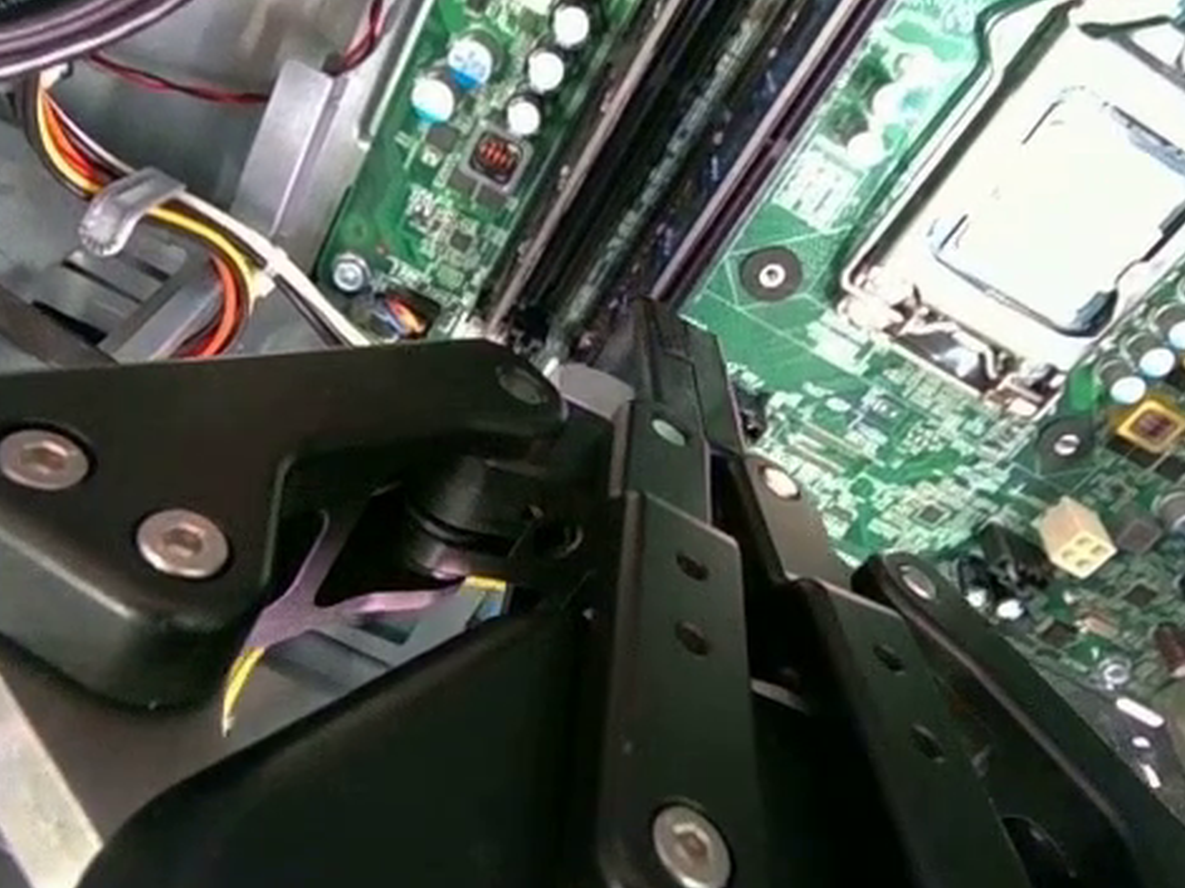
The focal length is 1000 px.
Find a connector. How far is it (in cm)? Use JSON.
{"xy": [1075, 537], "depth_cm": 21.1}
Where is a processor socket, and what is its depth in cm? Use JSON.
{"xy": [1080, 164], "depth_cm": 17.6}
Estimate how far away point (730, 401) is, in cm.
15.0
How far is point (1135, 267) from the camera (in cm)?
18.4
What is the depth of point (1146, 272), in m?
0.18
